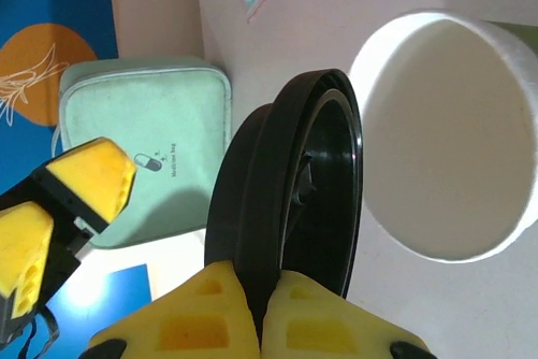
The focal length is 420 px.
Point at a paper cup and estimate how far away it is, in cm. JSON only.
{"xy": [481, 110], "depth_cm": 13.1}
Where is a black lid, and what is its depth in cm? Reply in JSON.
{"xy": [285, 205], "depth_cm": 8.3}
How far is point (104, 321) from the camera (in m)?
0.74
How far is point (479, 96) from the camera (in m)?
0.13
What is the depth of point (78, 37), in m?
0.68
